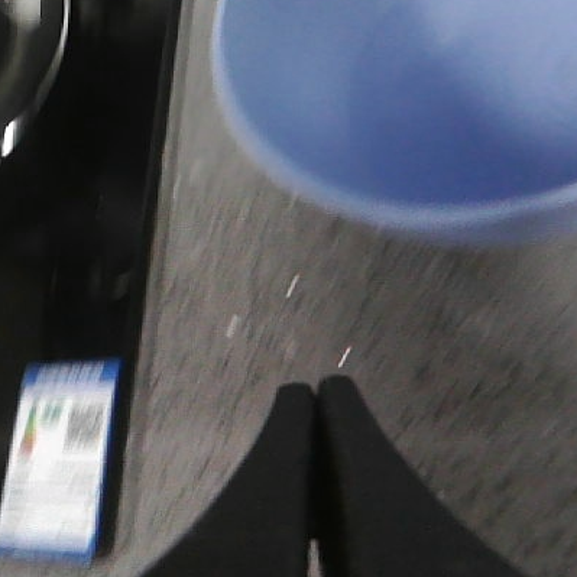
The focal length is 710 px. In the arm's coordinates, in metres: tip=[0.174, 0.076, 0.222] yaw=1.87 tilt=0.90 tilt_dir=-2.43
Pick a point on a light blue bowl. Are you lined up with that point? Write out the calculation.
Light blue bowl: pixel (488, 68)
Going straight down, the gripper lands at: (484, 487)
Gap right in the picture ≈ 0.020 m
Gap up in the picture ≈ 0.131 m
Picture right, in the arm's axes = (cos(yaw), sin(yaw)) = (cos(1.87), sin(1.87)) = (-0.295, 0.956)
Picture up, in the arm's axes = (-sin(yaw), cos(yaw)) = (-0.956, -0.295)
Move = gap right × picture right + gap up × picture up = 0.020 × (-0.295, 0.956) + 0.131 × (-0.956, -0.295) = (-0.131, -0.020) m
New position = tip + move = (0.174, 0.076) + (-0.131, -0.020) = (0.043, 0.056) m
Length of the move = √((-0.131)² + (-0.020)²) = 0.133 m
Lined up (within 0.02 m)? 0.133 ≥ 0.02, so no
